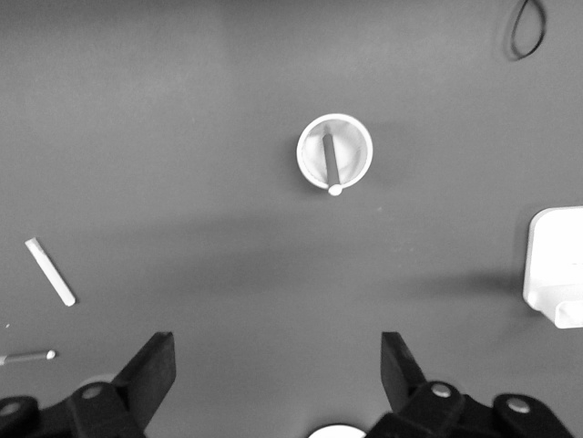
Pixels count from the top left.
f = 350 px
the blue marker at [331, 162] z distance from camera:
44.6 centimeters
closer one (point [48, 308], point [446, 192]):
Point [446, 192]
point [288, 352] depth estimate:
63.9 centimeters
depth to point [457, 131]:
50.3 centimeters
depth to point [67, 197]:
57.3 centimeters
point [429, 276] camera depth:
57.5 centimeters
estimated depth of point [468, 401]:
10.7 centimeters
